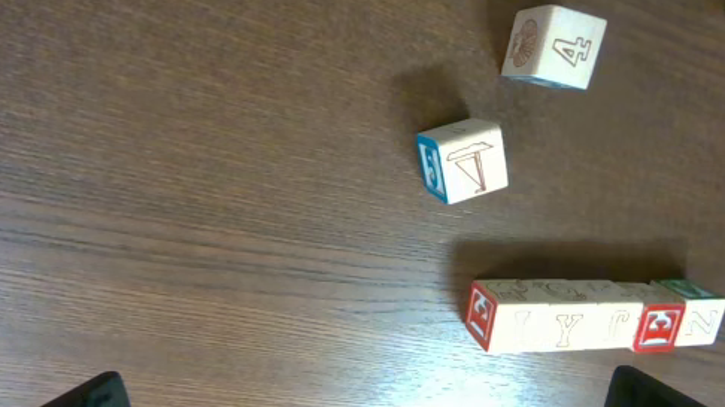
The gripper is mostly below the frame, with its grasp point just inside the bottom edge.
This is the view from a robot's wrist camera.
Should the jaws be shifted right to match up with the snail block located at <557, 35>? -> Yes.
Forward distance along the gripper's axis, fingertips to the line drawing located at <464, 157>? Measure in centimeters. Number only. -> 13.5
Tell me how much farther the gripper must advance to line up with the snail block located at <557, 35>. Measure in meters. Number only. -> 0.152
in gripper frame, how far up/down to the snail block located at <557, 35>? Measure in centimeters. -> 5.4 up
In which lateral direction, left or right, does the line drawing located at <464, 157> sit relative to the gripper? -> right
